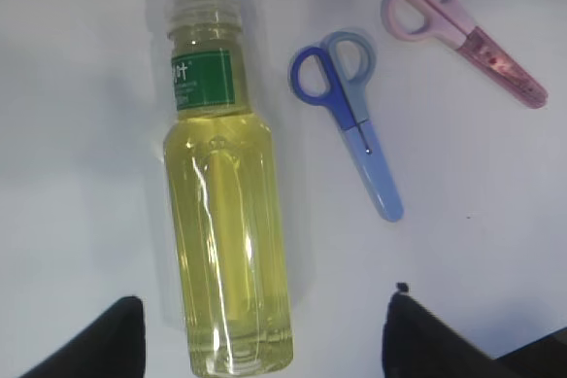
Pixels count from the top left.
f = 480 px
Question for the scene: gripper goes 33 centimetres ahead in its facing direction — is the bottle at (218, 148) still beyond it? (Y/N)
N
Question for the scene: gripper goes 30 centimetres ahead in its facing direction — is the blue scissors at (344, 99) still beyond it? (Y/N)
N
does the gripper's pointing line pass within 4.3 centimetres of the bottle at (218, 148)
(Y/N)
Y
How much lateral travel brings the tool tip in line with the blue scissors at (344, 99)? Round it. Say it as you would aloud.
five centimetres to the right
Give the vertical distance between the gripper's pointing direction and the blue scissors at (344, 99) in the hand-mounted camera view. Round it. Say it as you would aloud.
three centimetres up
